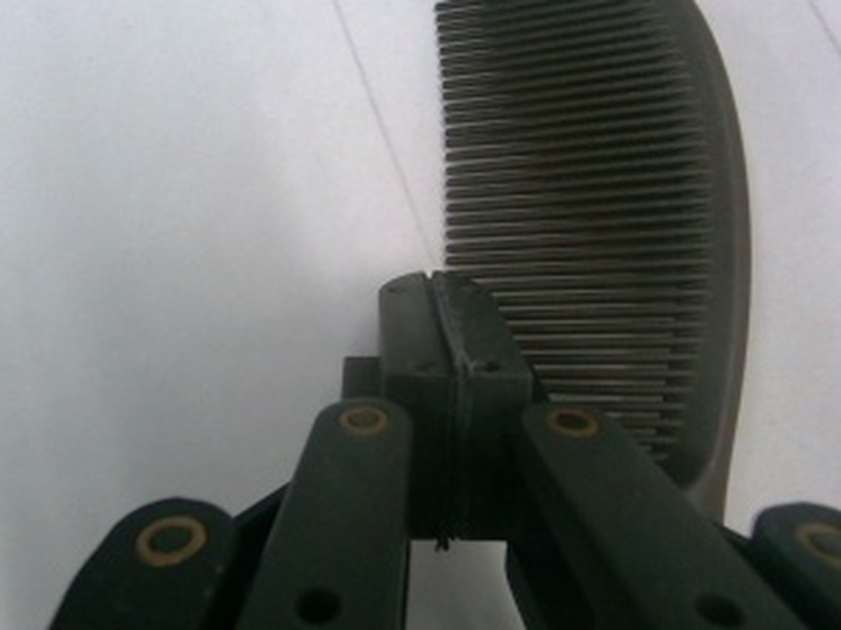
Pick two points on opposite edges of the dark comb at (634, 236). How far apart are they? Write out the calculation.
True size ≈ 5.4 cm
Opposite edges: (446, 245), (746, 232)
Apparent size = sqrt((746 - 446)^2 + (245 - 232)^2) = 300 px
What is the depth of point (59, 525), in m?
0.109
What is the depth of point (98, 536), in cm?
10.9
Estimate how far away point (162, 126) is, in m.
0.125
